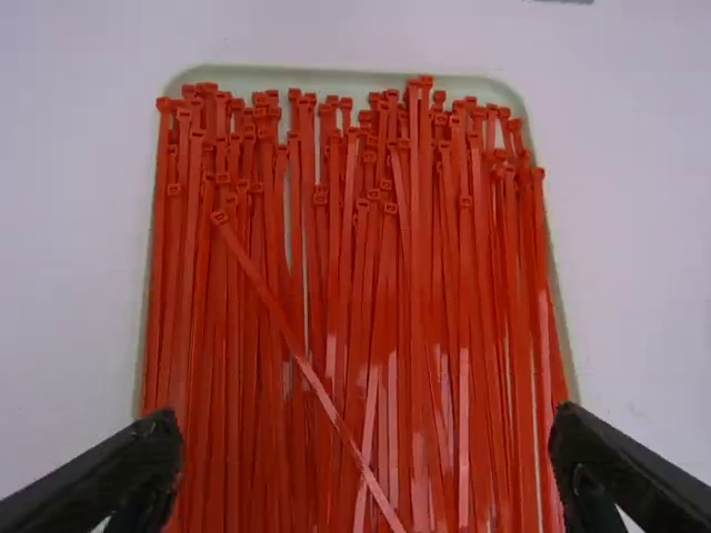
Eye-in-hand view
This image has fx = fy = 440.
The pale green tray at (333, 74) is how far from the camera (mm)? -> 321 mm.
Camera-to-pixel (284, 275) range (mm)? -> 273 mm.
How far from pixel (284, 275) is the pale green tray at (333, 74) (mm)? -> 159 mm.
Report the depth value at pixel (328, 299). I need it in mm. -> 267 mm.
